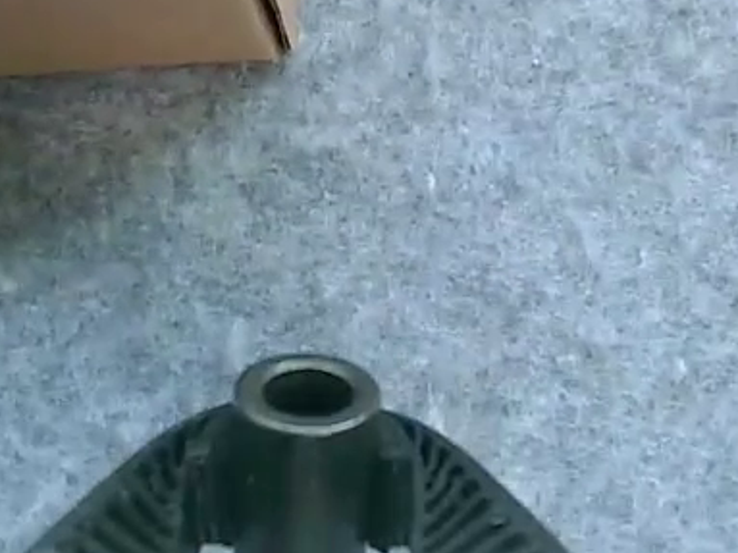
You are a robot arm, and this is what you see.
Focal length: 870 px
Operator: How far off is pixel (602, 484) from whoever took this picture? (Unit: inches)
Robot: around 6.7 inches
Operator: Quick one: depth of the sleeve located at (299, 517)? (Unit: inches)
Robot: around 4.4 inches
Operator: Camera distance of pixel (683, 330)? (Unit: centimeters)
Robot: around 17.3 centimeters
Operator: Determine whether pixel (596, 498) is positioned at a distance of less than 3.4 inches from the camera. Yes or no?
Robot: no
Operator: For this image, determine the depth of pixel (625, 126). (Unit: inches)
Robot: around 7.2 inches
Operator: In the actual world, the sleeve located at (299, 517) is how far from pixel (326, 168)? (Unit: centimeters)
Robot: around 9.4 centimeters
